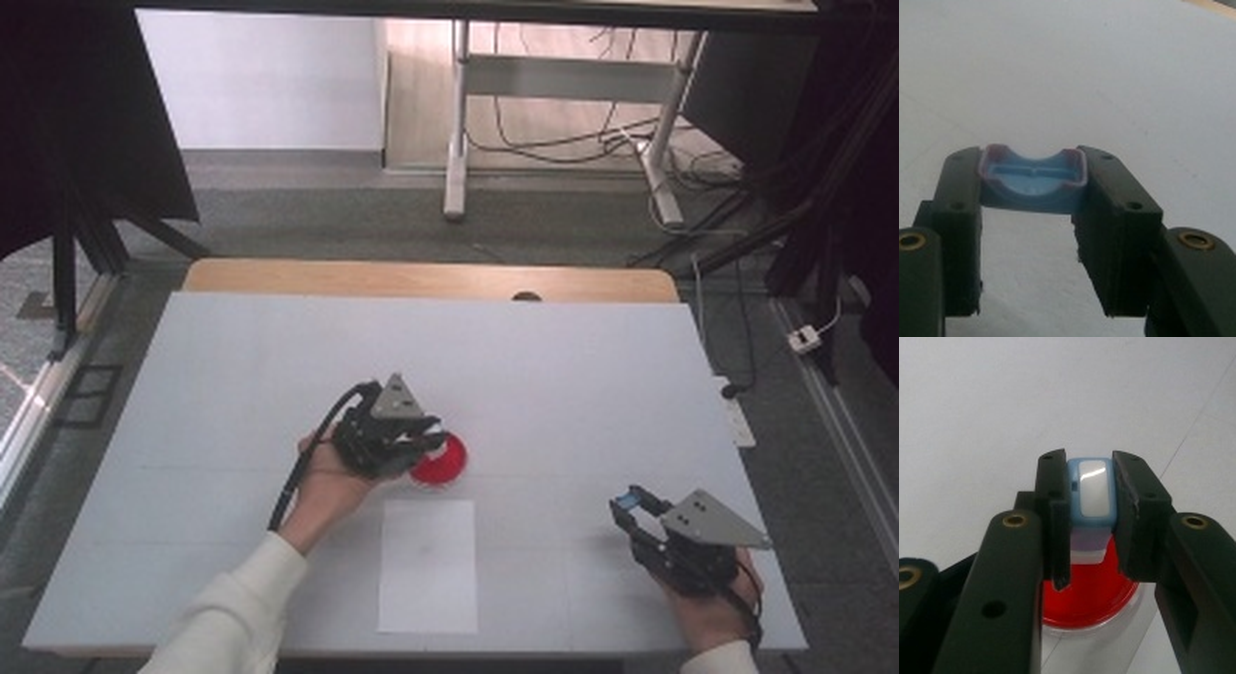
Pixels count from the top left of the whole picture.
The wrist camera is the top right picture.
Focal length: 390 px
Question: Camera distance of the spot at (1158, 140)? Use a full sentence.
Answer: Relative to the camera, the spot at (1158, 140) sits at a depth of 23.0cm.

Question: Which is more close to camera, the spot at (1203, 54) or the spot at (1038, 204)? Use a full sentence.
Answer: In the comparison between the spot at (1203, 54) and the spot at (1038, 204), the closer to the camera is the spot at (1038, 204).

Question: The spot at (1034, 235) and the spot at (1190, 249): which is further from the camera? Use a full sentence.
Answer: Seen from the camera, of the spot at (1034, 235) and the spot at (1190, 249) the further one is the spot at (1034, 235).

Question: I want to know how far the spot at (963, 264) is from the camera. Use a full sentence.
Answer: By my estimate, the spot at (963, 264) is 6.4cm from the camera.

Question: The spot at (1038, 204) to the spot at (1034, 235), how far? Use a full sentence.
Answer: The Euclidean distance from the spot at (1038, 204) to the spot at (1034, 235) measures 8.4cm.

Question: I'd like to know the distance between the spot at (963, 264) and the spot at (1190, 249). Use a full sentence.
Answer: The 3D distance between the spot at (963, 264) and the spot at (1190, 249) comes to 3.8cm.

